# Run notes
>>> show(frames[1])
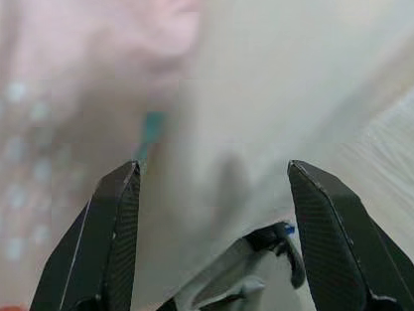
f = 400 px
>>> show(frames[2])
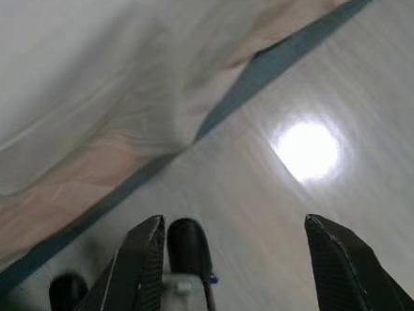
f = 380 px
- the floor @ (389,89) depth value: 66.2 cm
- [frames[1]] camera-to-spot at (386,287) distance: 7.2 cm
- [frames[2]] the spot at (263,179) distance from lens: 64.5 cm
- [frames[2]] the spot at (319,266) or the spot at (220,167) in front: the spot at (319,266)
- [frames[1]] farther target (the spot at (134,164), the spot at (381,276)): the spot at (134,164)
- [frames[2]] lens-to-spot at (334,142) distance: 65.4 cm
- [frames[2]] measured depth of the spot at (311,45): 66.9 cm
